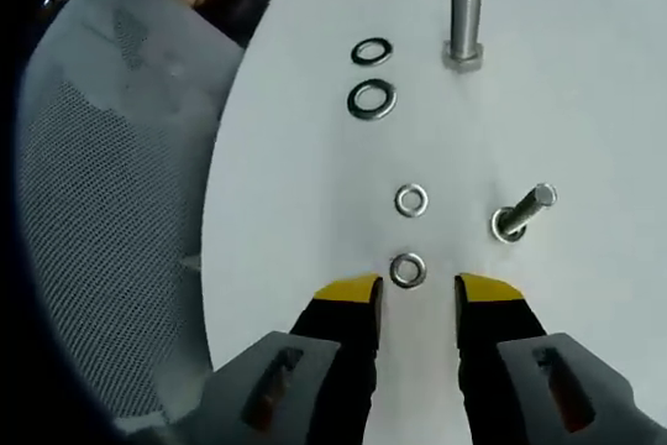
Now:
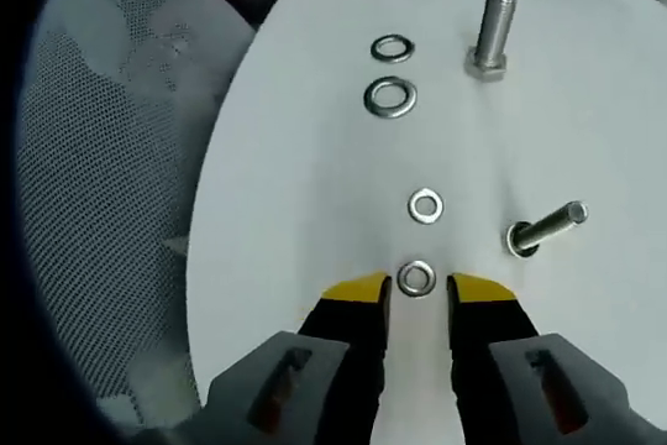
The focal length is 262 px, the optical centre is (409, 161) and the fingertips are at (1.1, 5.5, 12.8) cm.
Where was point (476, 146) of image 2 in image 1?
[457, 138]
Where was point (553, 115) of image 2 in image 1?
[534, 99]
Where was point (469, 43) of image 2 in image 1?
[444, 37]
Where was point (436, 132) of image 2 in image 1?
[418, 129]
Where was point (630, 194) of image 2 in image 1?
[618, 172]
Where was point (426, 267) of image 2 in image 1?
[417, 259]
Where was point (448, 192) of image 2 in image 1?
[434, 185]
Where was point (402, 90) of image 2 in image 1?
[383, 92]
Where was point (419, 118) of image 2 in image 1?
[401, 116]
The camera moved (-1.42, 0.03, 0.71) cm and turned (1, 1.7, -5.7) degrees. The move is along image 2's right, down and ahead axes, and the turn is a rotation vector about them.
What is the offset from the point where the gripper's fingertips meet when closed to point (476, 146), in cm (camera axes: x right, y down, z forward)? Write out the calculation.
Match in image 1: (457, 138)
Lens distortion: small
With the camera's turn undone = (457, 138) rotated by (-1, -1.7, 5.7) degrees = (451, 147)
Disparity in x = 451 - 476 = -25 px
Pixels from centre = 451 - 409 = 42 px
Depth = (focal length * move right - pixels from centre * move ahead) / disparity = (262 * (-1.42) - 42 * 0.71) / (-25) = (-372.04 - 29.82) / (-25) = -401.86 / (-25) = 16.1 cm
Right of the camera = (x - centre x) * depth / focal length = (476 - 409) * 16.1 / 262 = 4.1 cm
Down from the camera = (y - centre y) * depth / focal length = (146 - 161) * 16.1 / 262 = -0.9 cm
Offset = (right, down, depth) - fingertips = (4.1, -0.9, 16.1) - (1.1, 5.5, 12.8) = (3.0, -6.4, 3.3) cm
Between the fingers? no
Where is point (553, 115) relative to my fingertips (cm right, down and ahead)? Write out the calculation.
Match in image 1: (534, 99)
Lens distortion: too large to triangulate
Depth: about 16.7 cm
Right of the camera: about 10.5 cm
Down from the camera: about -3.3 cm
Offset = (right, down, depth) - fingertips = (10.5, -3.3, 16.7) - (1.1, 5.5, 12.8) = (9.4, -8.8, 3.9) cm
Between the fingers? no
